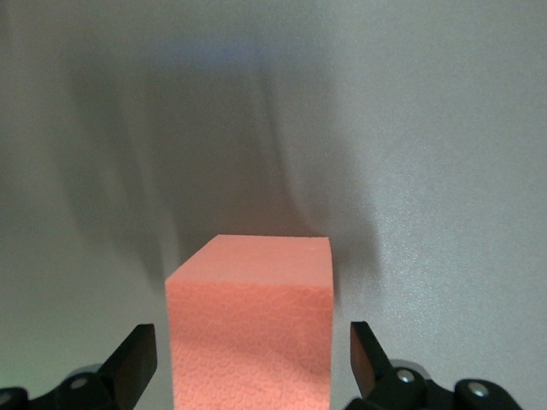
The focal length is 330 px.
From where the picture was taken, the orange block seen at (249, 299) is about eleven centimetres away.
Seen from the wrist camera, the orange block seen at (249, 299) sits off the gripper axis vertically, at three centimetres up.
